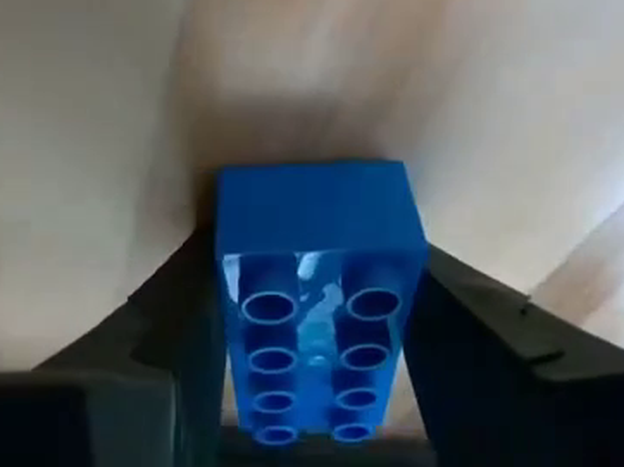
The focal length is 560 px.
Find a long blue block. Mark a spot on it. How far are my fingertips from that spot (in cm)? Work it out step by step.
Where the fingertips would meet: pixel (315, 255), depth ≈ 10.9 cm
Long blue block: pixel (314, 298), depth ≈ 9.2 cm
Forward = object depth − fingertip depth = 9.2 − 10.9 = -1.7 cm
Right of the fingertips ≈ -0.2 cm
Down from the fingertips ≈ 0.4 cm
Straight-line distance = √(forward² + right² + down²) = √((-1.7)² + (-0.2)² + 0.4²) = 1.8 cm
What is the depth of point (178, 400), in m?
0.07
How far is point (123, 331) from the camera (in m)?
0.07
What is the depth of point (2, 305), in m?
0.12
